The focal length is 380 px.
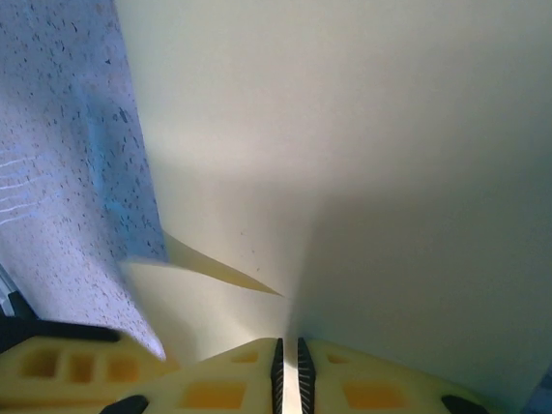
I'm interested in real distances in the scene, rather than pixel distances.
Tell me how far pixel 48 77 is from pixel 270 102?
126mm

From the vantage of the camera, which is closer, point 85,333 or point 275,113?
point 275,113

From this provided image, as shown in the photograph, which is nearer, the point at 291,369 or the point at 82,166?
the point at 291,369

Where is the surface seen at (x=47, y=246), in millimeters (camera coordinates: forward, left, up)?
(259, 155, -27)

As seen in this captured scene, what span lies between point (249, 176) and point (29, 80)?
0.146 m

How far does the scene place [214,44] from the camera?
81mm

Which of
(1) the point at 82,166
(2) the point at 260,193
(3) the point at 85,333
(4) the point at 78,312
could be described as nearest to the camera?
(2) the point at 260,193

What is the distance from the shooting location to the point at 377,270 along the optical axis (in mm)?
69

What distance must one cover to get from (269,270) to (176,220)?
0.040 metres

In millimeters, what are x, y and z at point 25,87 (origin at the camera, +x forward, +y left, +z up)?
(181, 118, 56)

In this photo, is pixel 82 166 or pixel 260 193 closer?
pixel 260 193

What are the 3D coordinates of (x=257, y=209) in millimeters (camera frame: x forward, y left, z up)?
(87, 4, -1)

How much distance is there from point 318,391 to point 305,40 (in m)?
0.060

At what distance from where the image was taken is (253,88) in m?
0.077

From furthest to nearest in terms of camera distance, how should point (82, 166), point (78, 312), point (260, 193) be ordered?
point (78, 312), point (82, 166), point (260, 193)

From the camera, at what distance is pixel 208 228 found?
0.344ft

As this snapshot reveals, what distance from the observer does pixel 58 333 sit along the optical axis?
0.122 meters

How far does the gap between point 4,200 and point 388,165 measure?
1.171ft

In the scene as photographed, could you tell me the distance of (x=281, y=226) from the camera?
0.274 feet

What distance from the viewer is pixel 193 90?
0.296 ft

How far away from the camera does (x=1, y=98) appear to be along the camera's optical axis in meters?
0.218

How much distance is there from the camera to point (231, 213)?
0.311ft
